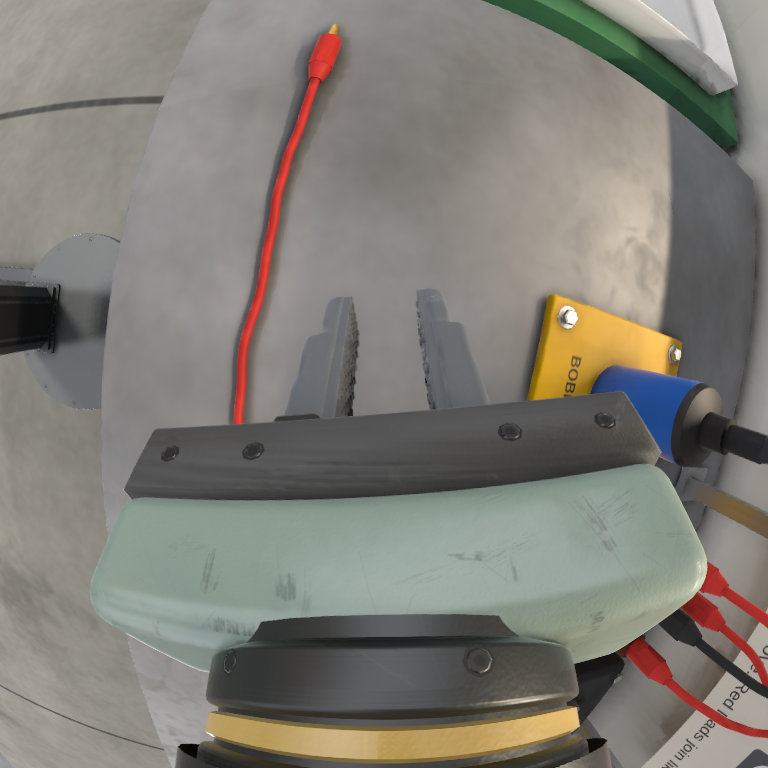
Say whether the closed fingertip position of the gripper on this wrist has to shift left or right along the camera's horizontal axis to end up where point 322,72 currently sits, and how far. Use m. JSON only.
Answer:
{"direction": "left", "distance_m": 0.041}

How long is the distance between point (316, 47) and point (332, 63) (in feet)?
0.060

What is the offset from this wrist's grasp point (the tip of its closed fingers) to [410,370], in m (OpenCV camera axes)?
(0.016, 0.021, 0.093)

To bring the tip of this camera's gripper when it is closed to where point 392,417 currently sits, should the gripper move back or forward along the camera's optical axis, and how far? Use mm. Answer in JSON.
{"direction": "back", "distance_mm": 83}

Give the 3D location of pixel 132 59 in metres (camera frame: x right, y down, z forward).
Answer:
(-0.820, -1.058, 0.766)

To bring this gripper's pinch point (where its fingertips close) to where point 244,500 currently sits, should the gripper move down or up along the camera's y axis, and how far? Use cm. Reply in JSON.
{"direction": "down", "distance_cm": 5.1}

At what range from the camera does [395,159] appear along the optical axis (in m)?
0.228

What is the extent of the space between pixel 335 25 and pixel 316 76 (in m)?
0.052

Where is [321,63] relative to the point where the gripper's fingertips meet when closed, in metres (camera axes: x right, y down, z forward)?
(-0.042, -0.180, 0.032)

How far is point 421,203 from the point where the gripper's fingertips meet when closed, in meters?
0.118

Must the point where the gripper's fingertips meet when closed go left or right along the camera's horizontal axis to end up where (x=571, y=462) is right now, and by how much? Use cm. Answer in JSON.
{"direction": "right", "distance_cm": 3.2}

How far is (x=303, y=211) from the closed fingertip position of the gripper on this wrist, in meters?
0.113

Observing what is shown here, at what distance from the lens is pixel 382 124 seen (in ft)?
0.728

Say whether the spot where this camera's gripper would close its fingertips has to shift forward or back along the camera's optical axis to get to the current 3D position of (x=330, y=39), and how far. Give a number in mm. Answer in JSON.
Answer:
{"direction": "forward", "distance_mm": 28}

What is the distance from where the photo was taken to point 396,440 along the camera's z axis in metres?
0.073

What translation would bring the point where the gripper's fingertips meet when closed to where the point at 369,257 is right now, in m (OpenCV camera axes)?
(-0.010, -0.050, 0.076)

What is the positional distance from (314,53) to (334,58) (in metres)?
0.014

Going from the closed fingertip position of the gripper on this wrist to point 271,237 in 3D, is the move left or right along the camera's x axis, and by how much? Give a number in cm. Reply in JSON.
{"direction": "left", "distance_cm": 6.9}

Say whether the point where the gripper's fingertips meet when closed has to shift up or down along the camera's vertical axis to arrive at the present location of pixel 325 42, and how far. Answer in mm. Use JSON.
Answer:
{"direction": "up", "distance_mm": 199}

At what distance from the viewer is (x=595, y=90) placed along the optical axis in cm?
24.0
